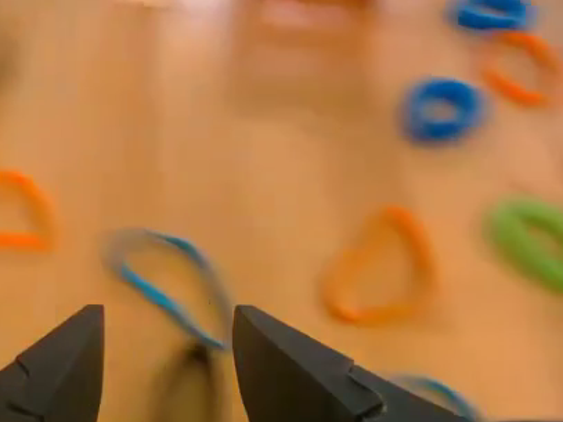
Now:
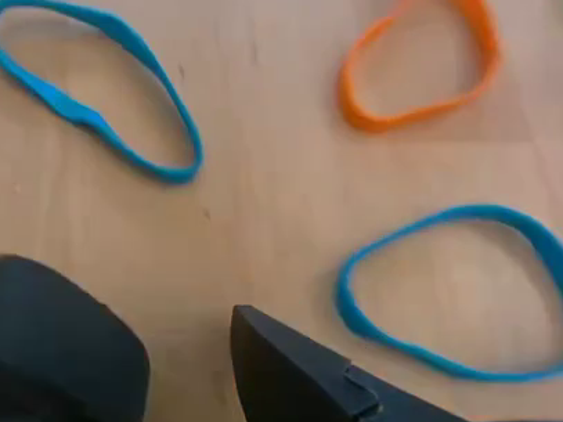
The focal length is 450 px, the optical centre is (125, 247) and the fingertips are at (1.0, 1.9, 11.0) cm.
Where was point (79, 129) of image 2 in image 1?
[160, 309]
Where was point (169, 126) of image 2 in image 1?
[214, 308]
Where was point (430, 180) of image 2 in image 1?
[388, 358]
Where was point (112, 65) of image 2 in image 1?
[182, 269]
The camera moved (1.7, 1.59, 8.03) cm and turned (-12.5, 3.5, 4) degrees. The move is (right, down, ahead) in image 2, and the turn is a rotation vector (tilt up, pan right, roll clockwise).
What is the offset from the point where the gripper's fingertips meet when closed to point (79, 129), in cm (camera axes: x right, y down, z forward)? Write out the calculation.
In image 1: (160, 309)
Lens distortion: small
Corrected for the turn = (160, 309) rotated by (12.5, -3.5, -4) degrees = (133, 209)
Parallax in y = 209 - 129 = 80 px
Pixels from centre = 209 - 247 = -38 px
Depth = (focal length * move down - pixels from centre * move ahead) / parallax = (450 * 1.59 - (-38) * 8.03) / 80 = (715.5 - (-305.14)) / 80 = 1020.64 / 80 = 12.8 cm
Right of the camera = (x - centre x) * depth / focal length = (79 - 125) * 12.8 / 450 = -1.3 cm
Down from the camera = (y - centre y) * depth / focal length = (129 - 247) * 12.8 / 450 = -3.4 cm
From the fingertips = (right, down, depth) - fingertips = (-1.3, -3.4, 12.8) - (1.0, 1.9, 11.0) = (-2.3, -5.3, 1.8) cm
Between the fingers? no
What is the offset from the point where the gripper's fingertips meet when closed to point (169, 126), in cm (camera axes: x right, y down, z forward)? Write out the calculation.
In image 1: (214, 308)
Lens distortion: small
Corrected for the turn = (214, 308) rotated by (12.5, -3.5, -4) degrees = (186, 204)
Parallax in y = 204 - 126 = 78 px
Pixels from centre = 204 - 247 = -43 px
Depth = (focal length * move down - pixels from centre * move ahead) / parallax = (450 * 1.59 - (-43) * 8.03) / 78 = (715.5 - (-345.29)) / 78 = 1060.79 / 78 = 13.6 cm
Right of the camera = (x - centre x) * depth / focal length = (169 - 125) * 13.6 / 450 = 1.3 cm
Down from the camera = (y - centre y) * depth / focal length = (126 - 247) * 13.6 / 450 = -3.7 cm
From the fingertips = (right, down, depth) - fingertips = (1.3, -3.7, 13.6) - (1.0, 1.9, 11.0) = (0.3, -5.6, 2.6) cm
Between the fingers? no
